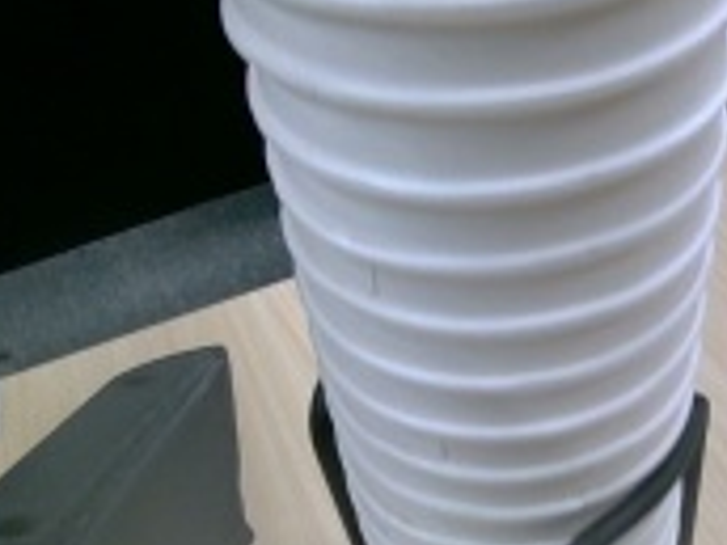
| point <526, 238> range from camera (cm) | 14.3 |
| point <458, 259> range from camera (cm) | 14.6 |
| point <281, 348> range from camera (cm) | 44.4 |
| point <183, 196> range from camera (cm) | 143.7 |
| point <120, 390> range from camera (cm) | 9.1 |
| point <407, 403> range from camera (cm) | 17.2 |
| camera range to point <331, 268> (cm) | 16.2 |
| 3D distance between point <331, 268> and point <458, 259> (cm) | 2.6 |
